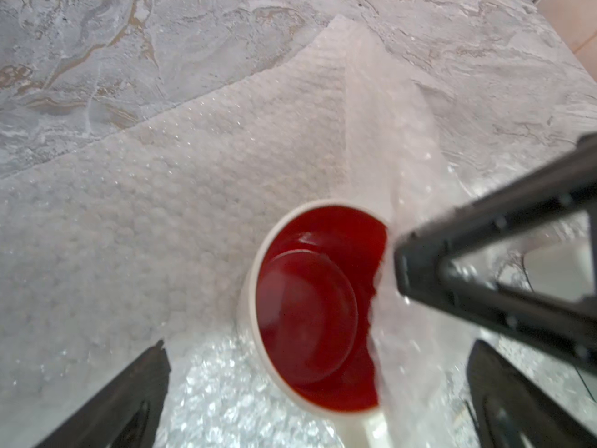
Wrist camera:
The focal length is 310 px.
side-to-side offset of the red-lined mug from fingertips
I need it in cm. Count left as positive.
+0.7
Along the gripper's pointing direction, how far is the fingertip plane from the red-lined mug, in cm?
9.0
